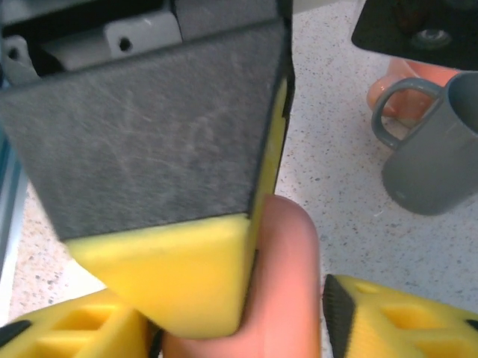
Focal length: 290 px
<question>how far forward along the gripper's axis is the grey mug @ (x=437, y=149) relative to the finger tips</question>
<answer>approx. 14.6 centimetres</answer>
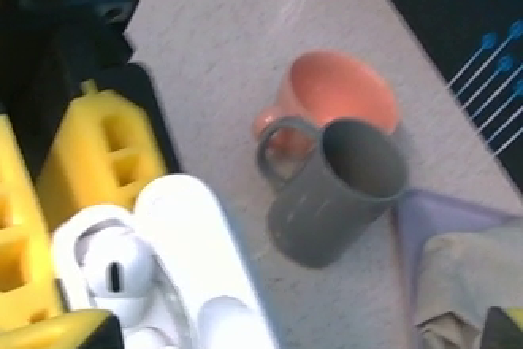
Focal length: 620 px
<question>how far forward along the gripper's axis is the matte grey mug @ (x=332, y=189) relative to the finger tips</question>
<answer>approx. 32.4 centimetres</answer>
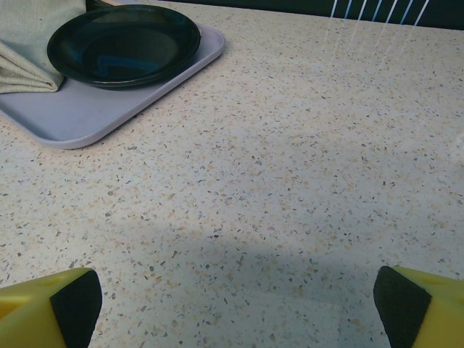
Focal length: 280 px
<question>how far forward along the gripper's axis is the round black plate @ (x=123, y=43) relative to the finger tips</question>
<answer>approx. 26.2 centimetres</answer>
